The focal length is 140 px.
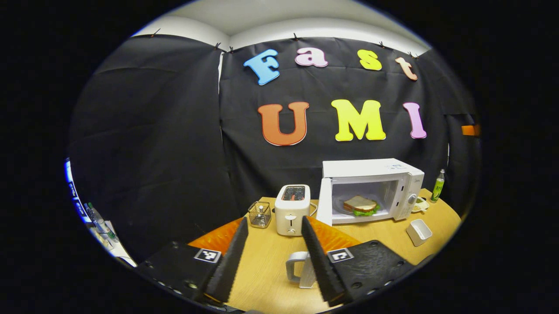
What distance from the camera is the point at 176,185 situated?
0.535 m

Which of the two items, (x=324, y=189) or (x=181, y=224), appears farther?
(x=181, y=224)

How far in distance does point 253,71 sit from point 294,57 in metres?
0.295

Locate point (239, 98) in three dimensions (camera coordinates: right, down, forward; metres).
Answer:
(-0.246, -0.427, 0.770)

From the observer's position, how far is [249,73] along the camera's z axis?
0.759m

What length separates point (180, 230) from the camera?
20.28 inches

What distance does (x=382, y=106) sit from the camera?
0.640m

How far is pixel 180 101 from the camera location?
0.520 metres

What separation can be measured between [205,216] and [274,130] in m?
0.696

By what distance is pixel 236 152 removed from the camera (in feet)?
2.684

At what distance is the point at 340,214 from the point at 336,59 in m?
1.032

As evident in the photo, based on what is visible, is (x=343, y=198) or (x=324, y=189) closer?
(x=324, y=189)

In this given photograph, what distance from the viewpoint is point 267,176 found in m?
0.812

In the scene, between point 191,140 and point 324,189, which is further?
point 191,140

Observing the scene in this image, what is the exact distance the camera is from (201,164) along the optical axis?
66.2 centimetres

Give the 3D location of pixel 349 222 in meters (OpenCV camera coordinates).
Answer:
(0.266, 0.269, 0.426)

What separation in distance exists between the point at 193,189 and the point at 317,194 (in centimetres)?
69.7

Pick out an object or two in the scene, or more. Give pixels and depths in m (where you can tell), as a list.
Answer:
- mug [301, 269]
- sandwich [360, 205]: 0.440 m
- microwave [371, 189]: 0.539 m
- table [267, 270]
